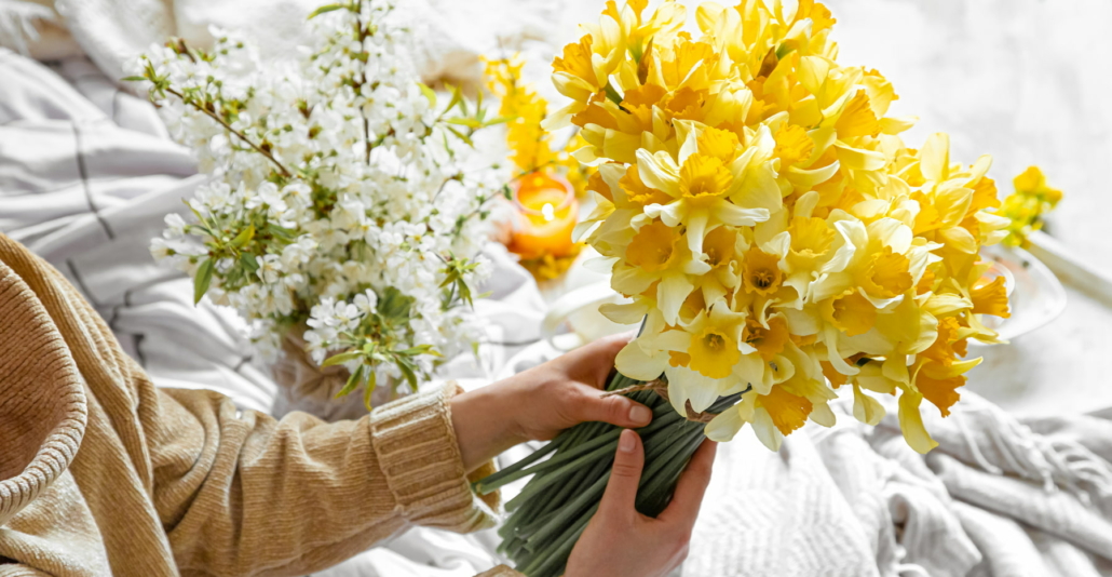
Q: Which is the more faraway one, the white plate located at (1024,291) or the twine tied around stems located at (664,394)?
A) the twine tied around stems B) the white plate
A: B)
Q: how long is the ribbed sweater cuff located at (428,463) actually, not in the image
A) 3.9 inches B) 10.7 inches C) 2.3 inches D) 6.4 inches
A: A)
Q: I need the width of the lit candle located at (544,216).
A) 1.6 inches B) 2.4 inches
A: B)
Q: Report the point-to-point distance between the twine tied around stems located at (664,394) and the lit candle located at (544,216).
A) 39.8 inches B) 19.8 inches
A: B)
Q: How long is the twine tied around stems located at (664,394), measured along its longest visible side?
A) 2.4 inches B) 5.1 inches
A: A)
